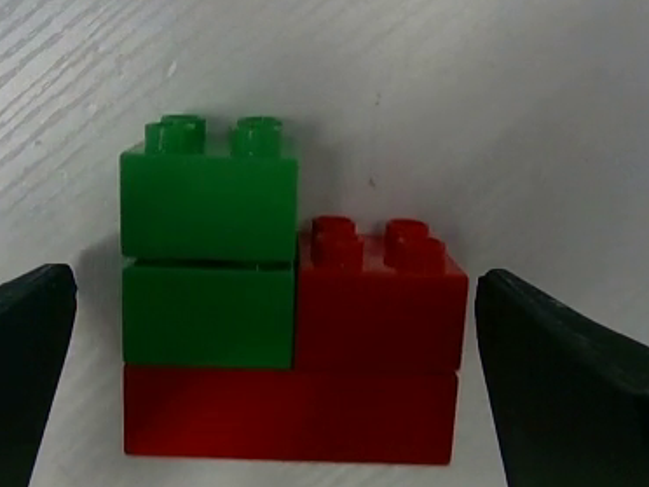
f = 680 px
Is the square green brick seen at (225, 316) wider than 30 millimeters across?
No.
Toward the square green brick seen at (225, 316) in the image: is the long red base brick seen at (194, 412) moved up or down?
Up.
